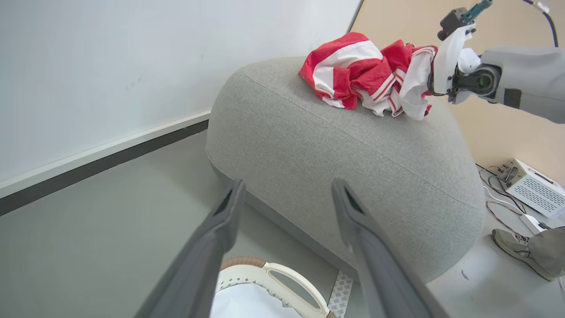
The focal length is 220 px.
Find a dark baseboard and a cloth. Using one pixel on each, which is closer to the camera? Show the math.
Dark baseboard: pixel (140, 149), depth ≈ 57.8 cm
Cloth: pixel (350, 71), depth ≈ 35.1 cm
Compare the depths: 35.1 < 57.8
Closer: cloth
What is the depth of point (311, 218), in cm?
41.8
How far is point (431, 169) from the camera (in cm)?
34.0
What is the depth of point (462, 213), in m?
0.324
